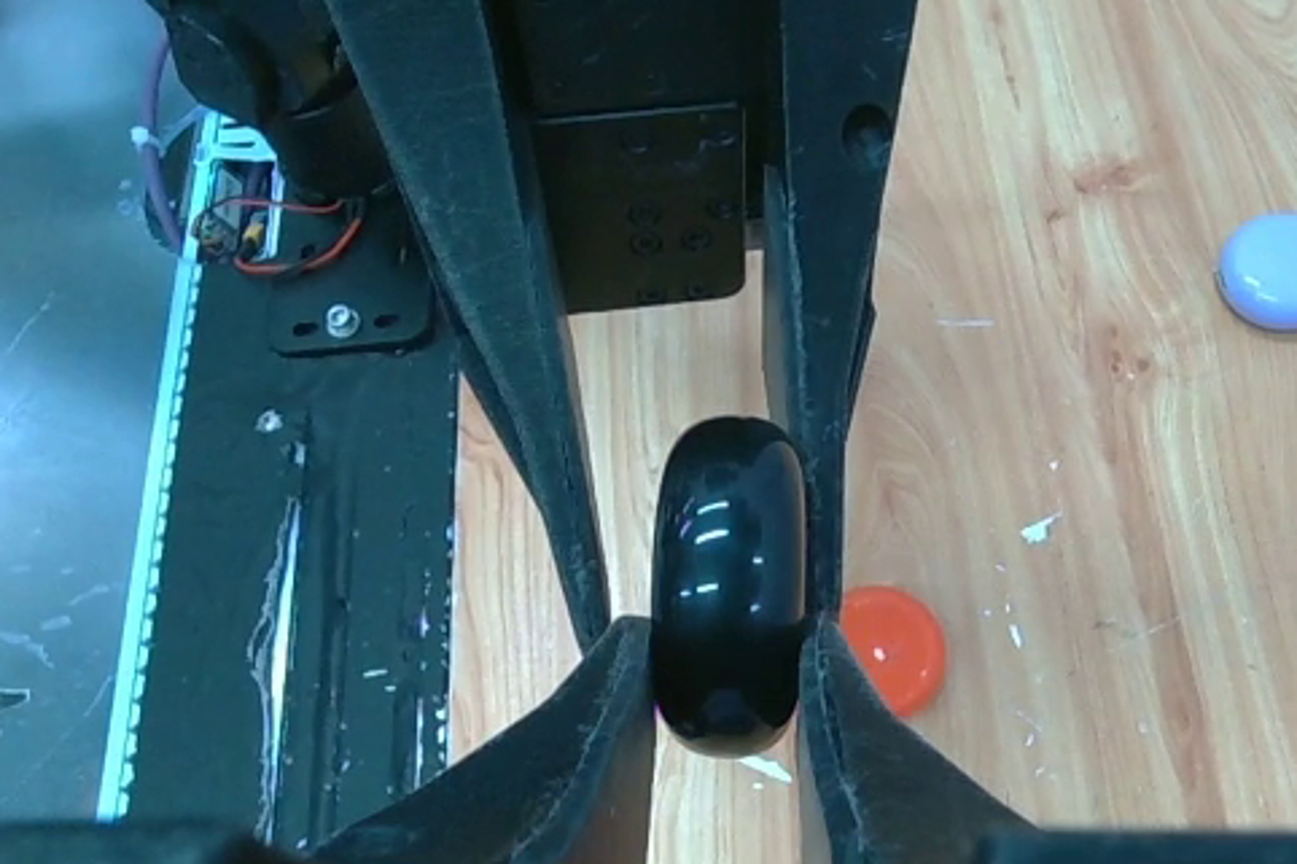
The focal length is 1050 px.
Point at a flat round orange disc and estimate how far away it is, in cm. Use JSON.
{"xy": [892, 652], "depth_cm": 36.6}
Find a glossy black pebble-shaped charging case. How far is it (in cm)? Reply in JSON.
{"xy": [733, 582], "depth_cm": 13.1}
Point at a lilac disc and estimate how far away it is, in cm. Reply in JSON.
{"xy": [1287, 273], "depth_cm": 41.1}
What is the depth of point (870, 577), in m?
0.40
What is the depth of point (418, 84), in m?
0.14
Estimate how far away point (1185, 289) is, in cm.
43.2
